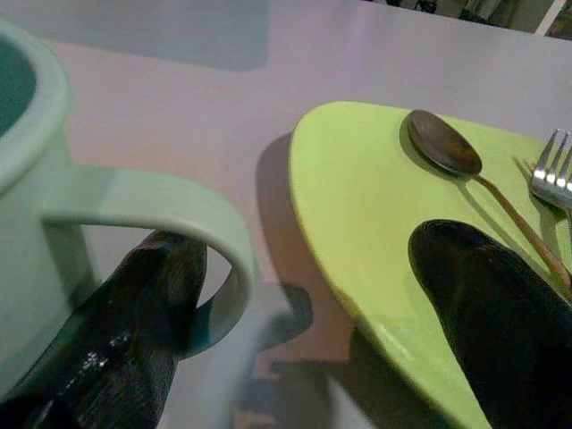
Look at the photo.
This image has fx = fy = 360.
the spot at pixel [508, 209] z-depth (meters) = 0.20
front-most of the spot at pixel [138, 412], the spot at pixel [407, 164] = spot at pixel [138, 412]
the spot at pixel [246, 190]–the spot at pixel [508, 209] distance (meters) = 0.14
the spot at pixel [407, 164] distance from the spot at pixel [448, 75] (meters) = 0.20
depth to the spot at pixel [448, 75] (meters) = 0.35
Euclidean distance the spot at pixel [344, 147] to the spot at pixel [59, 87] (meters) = 0.15
